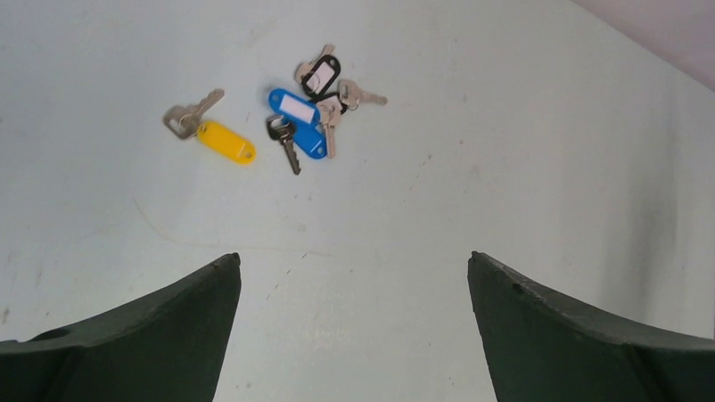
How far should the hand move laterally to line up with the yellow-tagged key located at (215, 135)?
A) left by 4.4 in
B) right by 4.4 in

A)

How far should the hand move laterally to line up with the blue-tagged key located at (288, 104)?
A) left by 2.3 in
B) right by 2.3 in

A)

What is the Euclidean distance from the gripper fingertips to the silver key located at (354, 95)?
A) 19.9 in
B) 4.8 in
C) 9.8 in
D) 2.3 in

C)

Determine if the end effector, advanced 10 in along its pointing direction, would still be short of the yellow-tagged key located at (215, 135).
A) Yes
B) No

B)

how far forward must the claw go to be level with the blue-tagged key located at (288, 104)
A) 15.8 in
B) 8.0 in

B)

